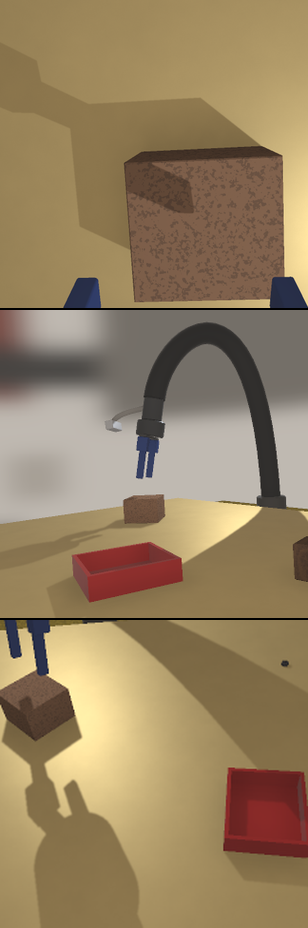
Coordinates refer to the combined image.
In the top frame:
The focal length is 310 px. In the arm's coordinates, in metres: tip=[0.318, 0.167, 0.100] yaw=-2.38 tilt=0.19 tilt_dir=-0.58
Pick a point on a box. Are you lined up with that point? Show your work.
Box: at (205, 223)
Where the gripper would land: (188, 243)
Gap right in the picture ≈ 0.010 m
Gap up in the picture ≈ 0.012 m
Picture right, in the arm's axes = (cos(yaw), sin(yaw)) = (cos(-2.38), sin(-2.38)) = (-0.724, -0.690)
Picture up, in the arm's axes = (-sin(yaw), cos(yaw)) = (0.690, -0.724)
Move = gap right * picture right + gap up * picture up = 0.010 * (-0.724, -0.690) + 0.012 * (0.690, -0.724) = (0.001, -0.016) m
New position = tip + move = (0.318, 0.167) + (0.001, -0.016) = (0.319, 0.151) m
Distance to move = sqrt(0.001^2 + (-0.016)^2) = 0.016 m
Lined up (within 0.02 m)? 0.016 < 0.02, so yes
